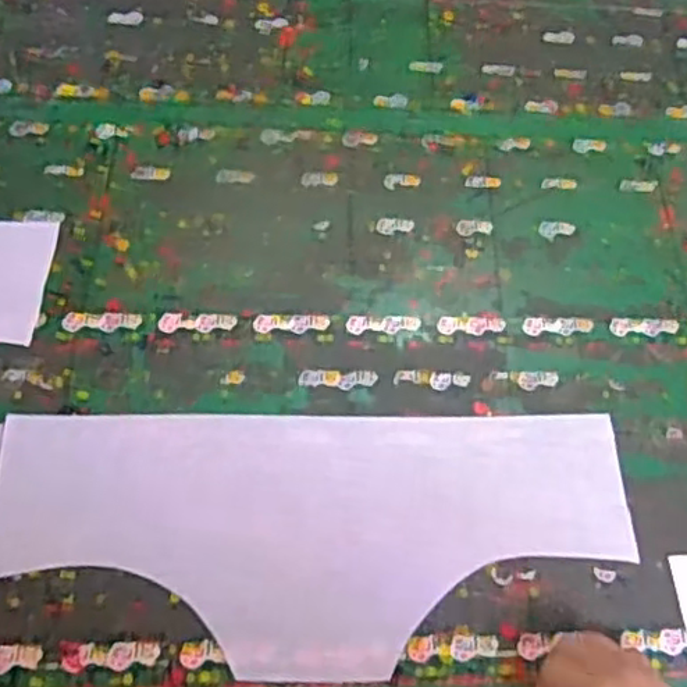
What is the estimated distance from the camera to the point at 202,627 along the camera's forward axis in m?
0.574

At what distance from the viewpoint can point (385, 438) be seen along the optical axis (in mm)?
646

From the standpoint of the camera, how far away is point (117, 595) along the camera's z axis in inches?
22.70

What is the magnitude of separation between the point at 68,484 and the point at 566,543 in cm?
36.7

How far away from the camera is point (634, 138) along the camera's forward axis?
0.803 meters

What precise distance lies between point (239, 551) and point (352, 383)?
0.515 ft

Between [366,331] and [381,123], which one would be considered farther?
[381,123]

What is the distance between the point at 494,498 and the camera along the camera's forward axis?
2.059ft

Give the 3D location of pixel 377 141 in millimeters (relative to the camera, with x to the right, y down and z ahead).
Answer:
(33, -194, 781)

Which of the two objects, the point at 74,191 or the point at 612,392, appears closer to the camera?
the point at 612,392

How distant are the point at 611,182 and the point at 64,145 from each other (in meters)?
0.515

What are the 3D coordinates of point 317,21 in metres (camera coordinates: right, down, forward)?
(-0.027, -0.339, 0.854)

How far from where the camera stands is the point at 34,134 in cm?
76.7

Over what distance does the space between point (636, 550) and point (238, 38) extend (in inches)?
24.07

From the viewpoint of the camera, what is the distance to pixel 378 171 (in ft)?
2.506

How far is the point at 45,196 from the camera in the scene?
73.6 centimetres

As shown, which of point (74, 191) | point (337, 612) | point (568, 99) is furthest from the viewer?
point (568, 99)

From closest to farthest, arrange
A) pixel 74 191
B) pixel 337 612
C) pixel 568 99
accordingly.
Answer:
pixel 337 612 → pixel 74 191 → pixel 568 99

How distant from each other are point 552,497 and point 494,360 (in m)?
0.120

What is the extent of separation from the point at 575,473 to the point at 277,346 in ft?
0.838

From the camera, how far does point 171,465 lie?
2.022 feet

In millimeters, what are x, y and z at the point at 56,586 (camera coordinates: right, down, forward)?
(-196, 165, 581)
